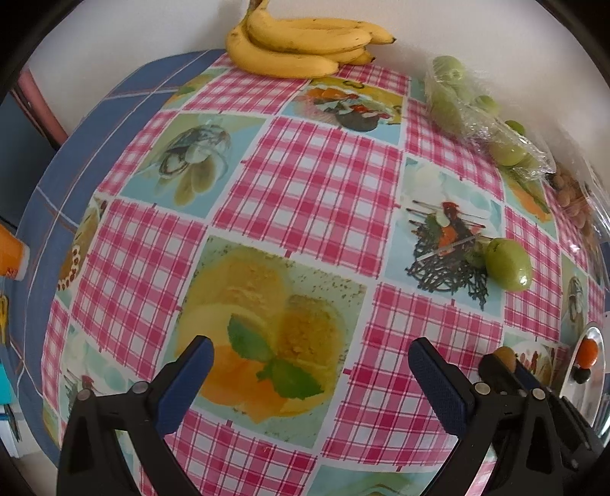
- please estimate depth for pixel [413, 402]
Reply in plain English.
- Measured from the camera, pixel [413, 402] is 129 mm away.
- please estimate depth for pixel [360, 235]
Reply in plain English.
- Measured from the camera, pixel [360, 235] is 160 mm away.
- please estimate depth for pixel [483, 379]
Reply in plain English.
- Measured from the camera, pixel [483, 379] is 111 mm away.
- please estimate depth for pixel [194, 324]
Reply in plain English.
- Measured from the camera, pixel [194, 324] is 139 mm away.
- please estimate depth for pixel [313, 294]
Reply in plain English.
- Measured from the camera, pixel [313, 294] is 148 mm away.
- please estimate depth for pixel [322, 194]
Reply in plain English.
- Measured from the camera, pixel [322, 194] is 168 mm away.
